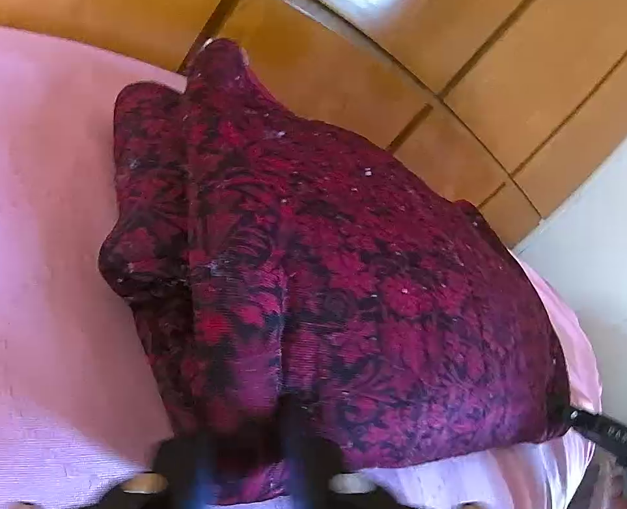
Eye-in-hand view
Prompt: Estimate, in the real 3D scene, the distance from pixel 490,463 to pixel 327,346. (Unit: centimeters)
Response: roughly 20.9 centimeters

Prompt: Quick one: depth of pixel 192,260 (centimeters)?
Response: roughly 12.2 centimeters

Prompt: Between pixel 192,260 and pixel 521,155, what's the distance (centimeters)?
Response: roughly 88.0 centimeters

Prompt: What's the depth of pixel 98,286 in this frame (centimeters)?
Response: roughly 13.5 centimeters

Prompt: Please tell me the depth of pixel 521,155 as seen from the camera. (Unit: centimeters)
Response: roughly 79.9 centimeters

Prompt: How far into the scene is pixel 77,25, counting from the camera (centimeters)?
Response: roughly 31.8 centimeters

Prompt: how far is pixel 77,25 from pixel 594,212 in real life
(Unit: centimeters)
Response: roughly 124.2 centimeters

